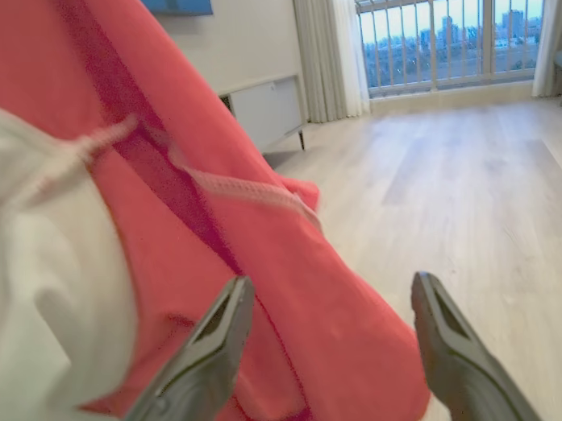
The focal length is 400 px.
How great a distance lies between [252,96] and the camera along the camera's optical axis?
7.357 ft

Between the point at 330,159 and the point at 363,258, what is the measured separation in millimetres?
1333

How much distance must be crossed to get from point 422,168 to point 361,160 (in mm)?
447

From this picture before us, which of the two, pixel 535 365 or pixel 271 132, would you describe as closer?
pixel 535 365

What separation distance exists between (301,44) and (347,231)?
2.75m

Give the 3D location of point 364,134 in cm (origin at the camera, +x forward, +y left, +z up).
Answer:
(312.3, -66.0, 59.7)

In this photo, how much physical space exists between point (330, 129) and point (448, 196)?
1993 mm

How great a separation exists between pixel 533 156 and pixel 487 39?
88.73 inches

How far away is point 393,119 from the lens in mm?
3460

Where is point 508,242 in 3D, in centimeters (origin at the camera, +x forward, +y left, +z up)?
(118.7, -71.2, -10.2)

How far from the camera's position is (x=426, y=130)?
9.422ft

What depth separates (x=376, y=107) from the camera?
391.8 cm

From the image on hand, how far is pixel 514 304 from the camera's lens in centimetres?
91.6

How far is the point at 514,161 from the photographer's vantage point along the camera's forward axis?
1.89 m

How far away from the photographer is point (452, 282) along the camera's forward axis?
1056 millimetres

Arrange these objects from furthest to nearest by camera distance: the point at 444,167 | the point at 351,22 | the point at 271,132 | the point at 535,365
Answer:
the point at 351,22 → the point at 271,132 → the point at 444,167 → the point at 535,365

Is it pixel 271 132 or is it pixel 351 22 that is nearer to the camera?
pixel 271 132

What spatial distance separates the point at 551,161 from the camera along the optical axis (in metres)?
1.78

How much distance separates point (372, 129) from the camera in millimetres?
3201

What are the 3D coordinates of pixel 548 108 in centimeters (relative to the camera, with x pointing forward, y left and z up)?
(280.9, -199.6, 76.9)

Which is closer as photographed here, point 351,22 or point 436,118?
point 436,118

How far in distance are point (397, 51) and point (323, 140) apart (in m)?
1.50

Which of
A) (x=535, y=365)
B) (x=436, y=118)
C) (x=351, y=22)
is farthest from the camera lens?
(x=351, y=22)
